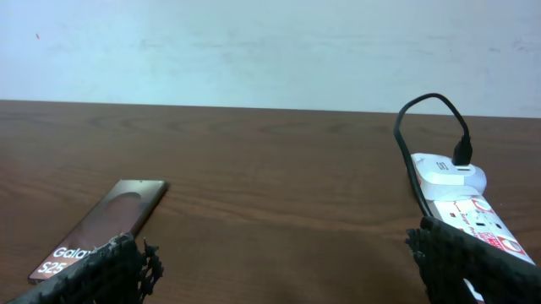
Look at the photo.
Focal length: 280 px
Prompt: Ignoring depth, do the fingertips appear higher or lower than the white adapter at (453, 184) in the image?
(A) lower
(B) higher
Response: A

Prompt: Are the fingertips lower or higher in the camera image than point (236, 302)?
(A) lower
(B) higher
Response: B

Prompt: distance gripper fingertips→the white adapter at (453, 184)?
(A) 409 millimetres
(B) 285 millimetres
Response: B

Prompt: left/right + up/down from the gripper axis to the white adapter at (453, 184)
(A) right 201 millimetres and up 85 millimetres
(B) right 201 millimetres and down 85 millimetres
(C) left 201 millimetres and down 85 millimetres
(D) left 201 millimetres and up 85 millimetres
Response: B

